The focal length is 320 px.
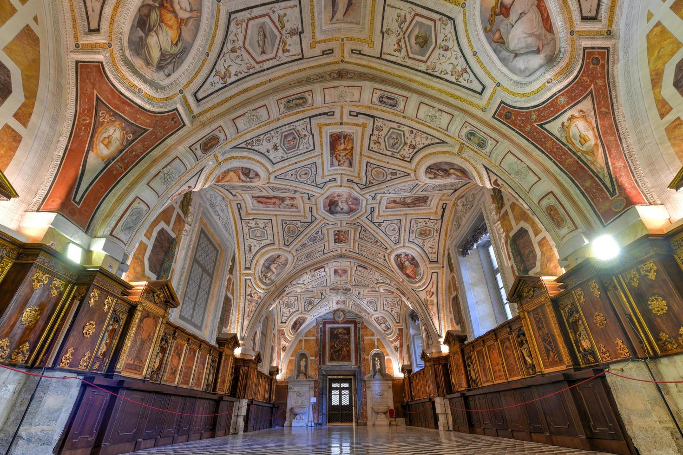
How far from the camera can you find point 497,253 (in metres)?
10.1

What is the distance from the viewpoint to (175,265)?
31.1 feet

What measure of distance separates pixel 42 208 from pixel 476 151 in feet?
30.4

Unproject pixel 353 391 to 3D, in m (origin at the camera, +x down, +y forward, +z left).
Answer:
(11.60, 22.59, -0.84)

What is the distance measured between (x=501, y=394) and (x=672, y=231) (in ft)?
20.4

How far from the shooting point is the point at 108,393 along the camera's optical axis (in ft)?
19.0

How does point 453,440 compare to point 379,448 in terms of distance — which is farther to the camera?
point 453,440

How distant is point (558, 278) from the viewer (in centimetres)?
646

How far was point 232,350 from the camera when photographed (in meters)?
12.7

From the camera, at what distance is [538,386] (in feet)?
23.2

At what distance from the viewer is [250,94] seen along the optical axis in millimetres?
8062

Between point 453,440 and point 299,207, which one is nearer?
point 453,440

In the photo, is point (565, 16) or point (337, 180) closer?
point (565, 16)

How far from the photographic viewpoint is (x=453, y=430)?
1232cm

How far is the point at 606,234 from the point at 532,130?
2666 millimetres

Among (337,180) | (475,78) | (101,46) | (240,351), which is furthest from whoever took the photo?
(240,351)

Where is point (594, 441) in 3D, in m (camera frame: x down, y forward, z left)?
(3.74, 5.56, -4.42)

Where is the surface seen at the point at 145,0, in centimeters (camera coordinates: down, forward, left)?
(-405, 570, 350)

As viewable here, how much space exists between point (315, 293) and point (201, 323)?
11.4m

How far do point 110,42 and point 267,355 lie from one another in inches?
739

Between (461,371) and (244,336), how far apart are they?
30.9 ft

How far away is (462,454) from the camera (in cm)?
519

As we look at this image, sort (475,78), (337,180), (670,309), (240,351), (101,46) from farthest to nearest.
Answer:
1. (240,351)
2. (337,180)
3. (475,78)
4. (101,46)
5. (670,309)
